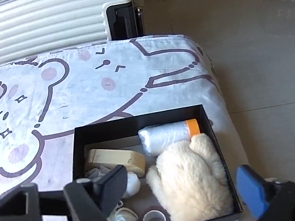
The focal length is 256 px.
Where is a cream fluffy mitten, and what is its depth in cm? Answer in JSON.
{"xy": [192, 177], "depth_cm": 29.3}
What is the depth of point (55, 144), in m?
0.417
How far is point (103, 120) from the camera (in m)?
0.454
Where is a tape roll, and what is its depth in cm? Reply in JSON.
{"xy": [154, 220], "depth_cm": 30.9}
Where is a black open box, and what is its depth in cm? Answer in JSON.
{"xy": [139, 119], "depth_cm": 37.5}
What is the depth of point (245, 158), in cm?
42.0
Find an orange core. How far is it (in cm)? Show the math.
Pixel: (165, 136)
Edge pixels: (142, 145), (196, 121)
Size in the image = sqrt((196 - 142)**2 + (145 - 121)**2) = 59 px
True size ~ 8.7 cm
Distance = focal length * true size / size in the image = 256 * 8.7 / 59 = 37.7 cm
